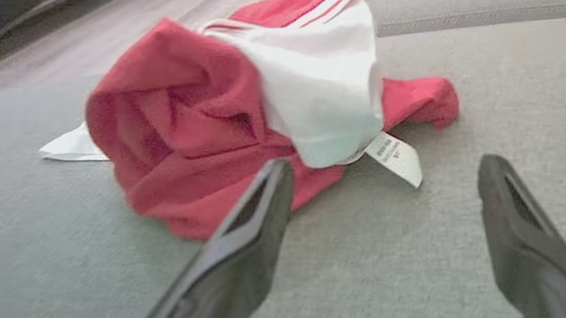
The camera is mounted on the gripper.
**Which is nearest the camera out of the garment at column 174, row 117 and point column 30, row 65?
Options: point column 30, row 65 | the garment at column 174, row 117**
the garment at column 174, row 117

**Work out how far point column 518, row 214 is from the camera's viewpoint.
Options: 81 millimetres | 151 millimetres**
81 millimetres

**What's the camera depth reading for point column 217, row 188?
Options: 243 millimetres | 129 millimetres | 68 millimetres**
243 millimetres

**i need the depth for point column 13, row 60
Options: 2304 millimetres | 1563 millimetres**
2304 millimetres

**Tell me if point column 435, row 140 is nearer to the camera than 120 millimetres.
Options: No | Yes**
No

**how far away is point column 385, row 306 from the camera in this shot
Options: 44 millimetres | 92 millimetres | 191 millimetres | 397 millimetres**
191 millimetres

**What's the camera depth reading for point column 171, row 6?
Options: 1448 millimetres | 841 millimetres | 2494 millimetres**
2494 millimetres

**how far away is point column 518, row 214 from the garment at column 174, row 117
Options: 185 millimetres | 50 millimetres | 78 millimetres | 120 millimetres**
185 millimetres

